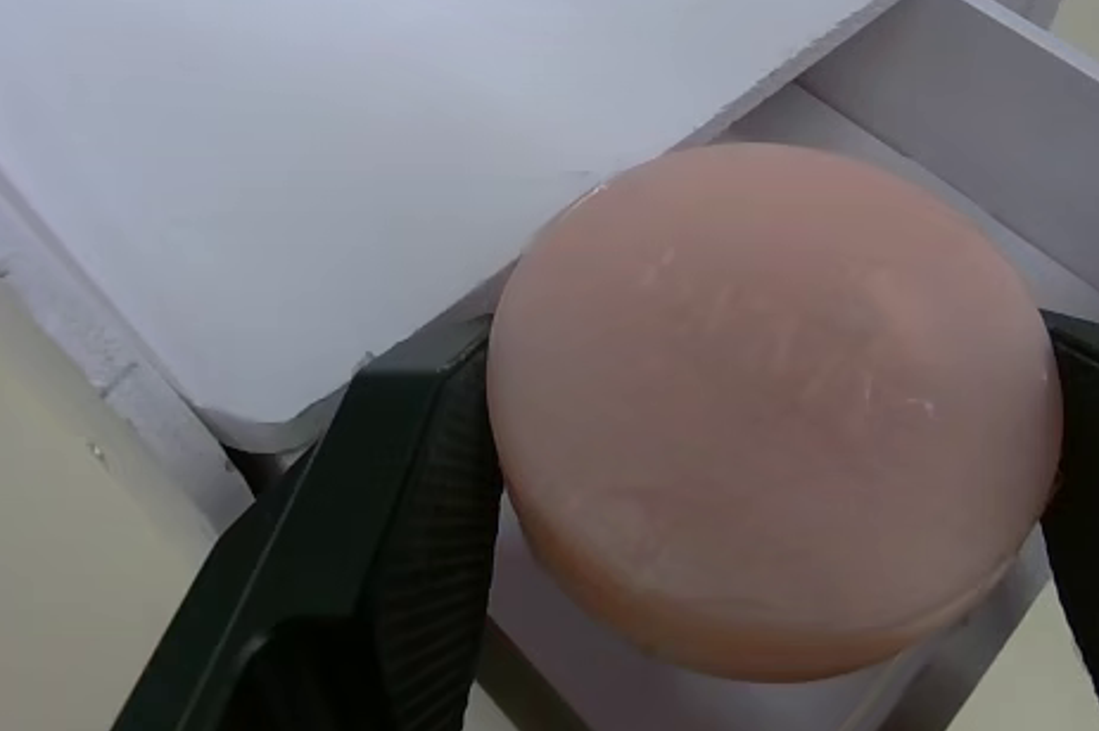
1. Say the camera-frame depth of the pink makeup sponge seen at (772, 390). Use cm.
8.5 centimetres
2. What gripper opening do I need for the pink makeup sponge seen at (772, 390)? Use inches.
2.1 inches
